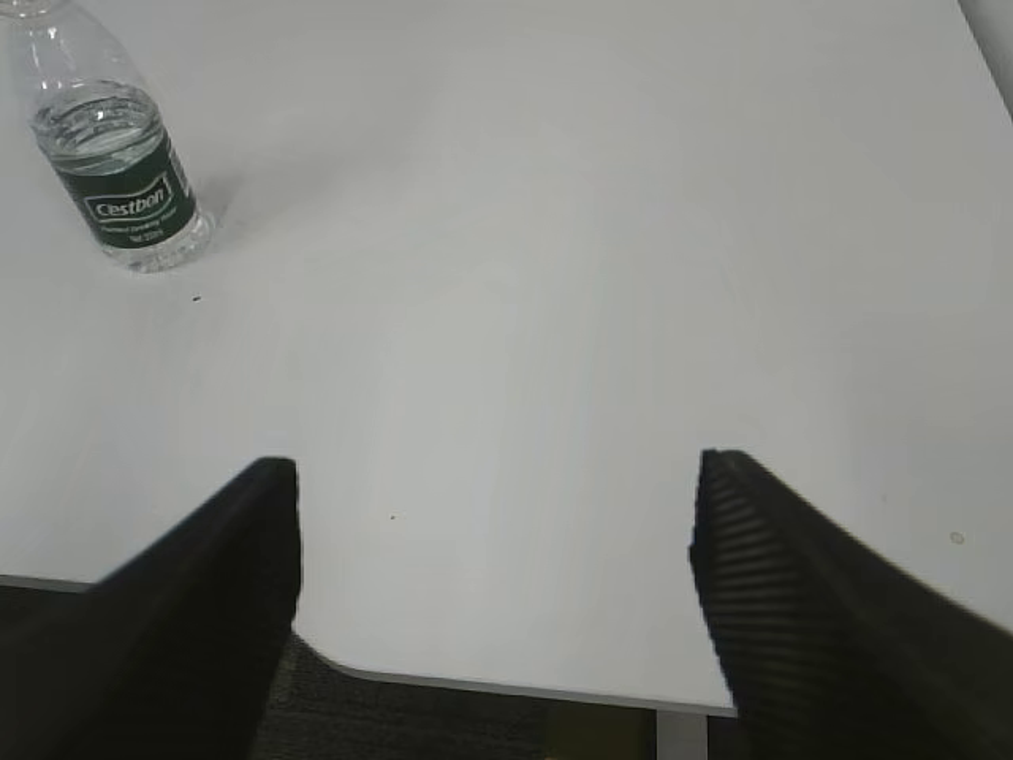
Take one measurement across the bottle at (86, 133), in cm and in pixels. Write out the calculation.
Actual size ≈ 5.8 cm
Opposite edges: (45, 154), (153, 101)
Apparent size = √((153 - 45)² + (154 - 101)²) = 120 px
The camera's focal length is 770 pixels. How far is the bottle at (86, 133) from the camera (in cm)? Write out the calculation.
Distance from the camera = focal length × actual size / apparent size = 770 × 5.8 / 120 = 37.2 cm
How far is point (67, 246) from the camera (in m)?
0.465
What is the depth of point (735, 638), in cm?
10.6
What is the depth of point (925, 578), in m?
0.358
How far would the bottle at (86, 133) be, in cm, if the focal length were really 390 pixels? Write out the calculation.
Distance from the camera = focal length × actual size / apparent size = 390 × 5.8 / 120 = 18.9 cm
